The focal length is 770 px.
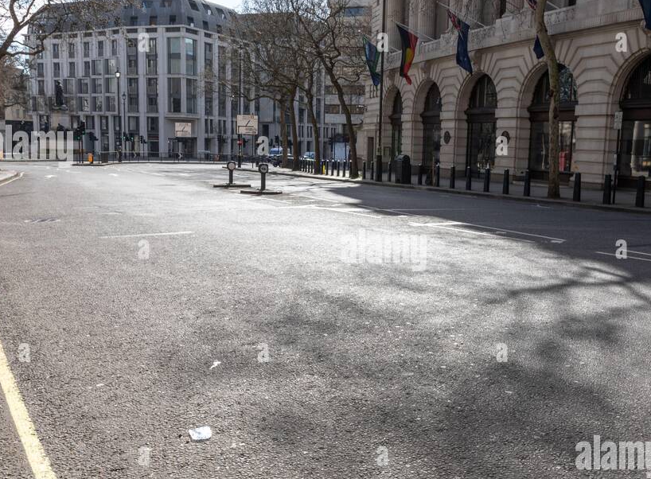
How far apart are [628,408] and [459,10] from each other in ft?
148

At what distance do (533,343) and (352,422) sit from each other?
91.8 inches

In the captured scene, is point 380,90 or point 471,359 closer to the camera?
point 471,359

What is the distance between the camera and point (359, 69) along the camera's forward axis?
56272mm

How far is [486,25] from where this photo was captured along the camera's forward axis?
4484 centimetres

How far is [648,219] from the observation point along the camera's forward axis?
64.0ft

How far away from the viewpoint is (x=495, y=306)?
7.53 m

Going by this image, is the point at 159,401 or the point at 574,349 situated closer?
the point at 159,401

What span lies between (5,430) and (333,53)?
58.0 meters

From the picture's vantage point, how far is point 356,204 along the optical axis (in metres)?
22.2

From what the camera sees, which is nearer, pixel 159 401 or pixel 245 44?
pixel 159 401

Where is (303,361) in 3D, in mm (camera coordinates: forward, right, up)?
(5601, -157, -889)

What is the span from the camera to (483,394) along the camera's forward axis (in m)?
4.89

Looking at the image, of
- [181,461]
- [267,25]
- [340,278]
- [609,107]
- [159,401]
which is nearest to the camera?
[181,461]

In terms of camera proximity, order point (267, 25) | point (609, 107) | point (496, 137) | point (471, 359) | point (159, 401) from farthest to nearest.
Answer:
point (267, 25), point (496, 137), point (609, 107), point (471, 359), point (159, 401)

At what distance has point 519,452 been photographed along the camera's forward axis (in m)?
3.95

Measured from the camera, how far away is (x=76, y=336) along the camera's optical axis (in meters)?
6.44

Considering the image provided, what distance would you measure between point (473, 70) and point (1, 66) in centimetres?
4490

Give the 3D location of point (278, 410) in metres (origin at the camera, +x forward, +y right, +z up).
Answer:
(4.59, -0.28, -1.02)

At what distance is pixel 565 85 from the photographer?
3717cm

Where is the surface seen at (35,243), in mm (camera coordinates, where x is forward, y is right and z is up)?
(12490, -4521, -72)

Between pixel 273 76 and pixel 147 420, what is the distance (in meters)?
50.9

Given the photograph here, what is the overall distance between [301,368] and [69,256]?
642 cm
